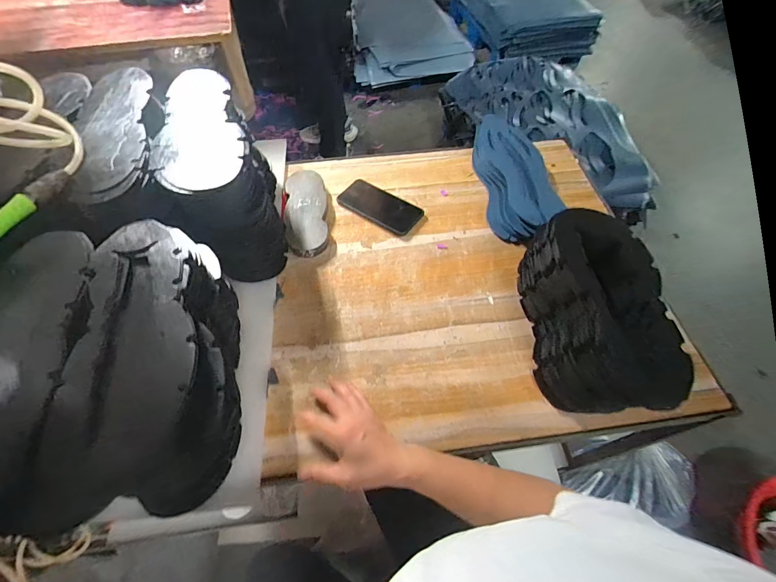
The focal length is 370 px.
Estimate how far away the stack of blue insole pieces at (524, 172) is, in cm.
71.5
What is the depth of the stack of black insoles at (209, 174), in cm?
59.9
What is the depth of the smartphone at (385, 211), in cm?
71.8
